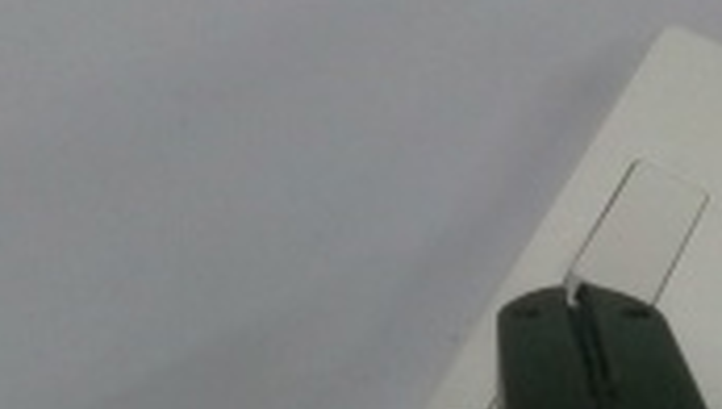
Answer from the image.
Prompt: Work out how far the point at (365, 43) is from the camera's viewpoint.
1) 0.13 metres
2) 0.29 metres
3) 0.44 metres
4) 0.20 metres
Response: 4) 0.20 metres

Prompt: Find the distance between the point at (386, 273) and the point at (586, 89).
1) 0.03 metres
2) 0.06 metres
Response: 2) 0.06 metres

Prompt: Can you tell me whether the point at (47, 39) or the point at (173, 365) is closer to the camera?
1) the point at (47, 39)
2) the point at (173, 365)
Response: 2) the point at (173, 365)

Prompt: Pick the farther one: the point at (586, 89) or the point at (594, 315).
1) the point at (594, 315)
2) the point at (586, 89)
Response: 2) the point at (586, 89)

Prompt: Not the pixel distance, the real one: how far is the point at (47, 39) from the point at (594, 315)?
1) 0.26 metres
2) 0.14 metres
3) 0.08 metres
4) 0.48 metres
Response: 2) 0.14 metres

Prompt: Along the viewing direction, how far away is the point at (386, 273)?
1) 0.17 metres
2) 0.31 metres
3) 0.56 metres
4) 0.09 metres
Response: 1) 0.17 metres

